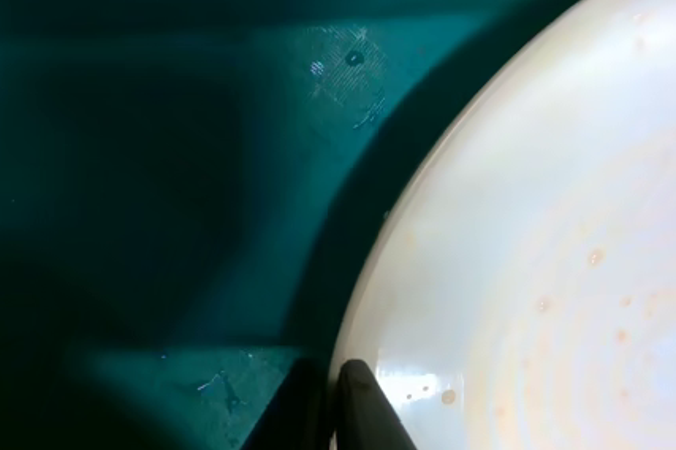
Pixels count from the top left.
Does the hand's line of travel pass the white plate at (589, 317) at a distance of 24 millimeters or less? No
If the gripper moves 8 millimeters in the direction it points, is it still short of the white plate at (589, 317), or not? Yes
